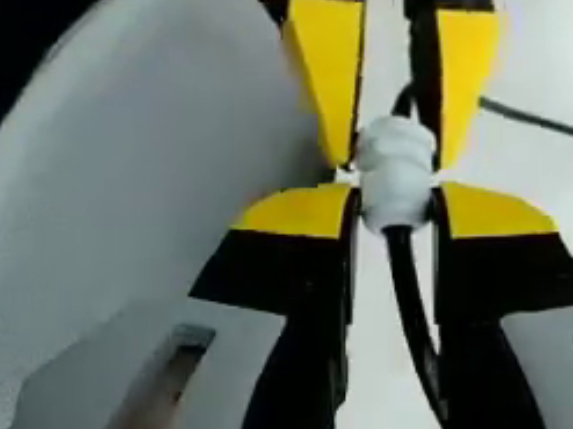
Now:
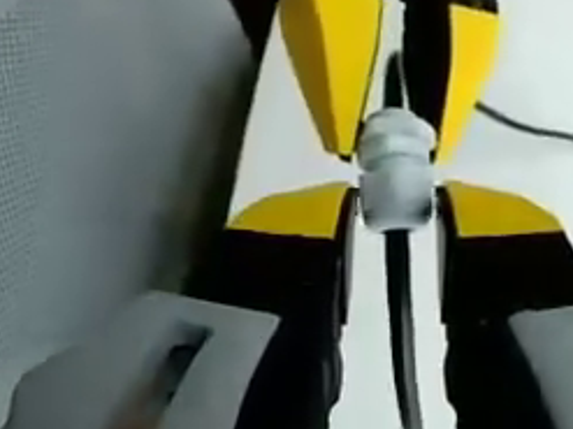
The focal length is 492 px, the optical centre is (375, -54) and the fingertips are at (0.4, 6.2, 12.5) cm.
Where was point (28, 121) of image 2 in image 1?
[116, 193]
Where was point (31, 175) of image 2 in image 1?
[123, 239]
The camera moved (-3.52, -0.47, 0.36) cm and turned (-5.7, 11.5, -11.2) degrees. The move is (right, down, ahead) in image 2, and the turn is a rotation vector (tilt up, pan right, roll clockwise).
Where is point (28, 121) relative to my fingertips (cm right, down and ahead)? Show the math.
Same point in image 1: (116, 193)
Lens distortion: too large to triangulate
Estimated depth ~ 20.0 cm
Right of the camera ~ -18.3 cm
Down from the camera ~ 9.2 cm
From the fingertips = (right, down, depth) - fingertips = (-18.3, 9.2, 20.0) - (0.4, 6.2, 12.5) = (-18.7, 3.0, 7.5) cm
Between the fingers? no
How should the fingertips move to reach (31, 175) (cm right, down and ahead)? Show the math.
Same point in image 1: (123, 239)
Lens distortion: too large to triangulate
Estimated depth ~ 19.1 cm
Right of the camera ~ -18.2 cm
Down from the camera ~ 12.0 cm
From the fingertips = (right, down, depth) - fingertips = (-18.2, 12.0, 19.1) - (0.4, 6.2, 12.5) = (-18.6, 5.8, 6.6) cm
Between the fingers? no
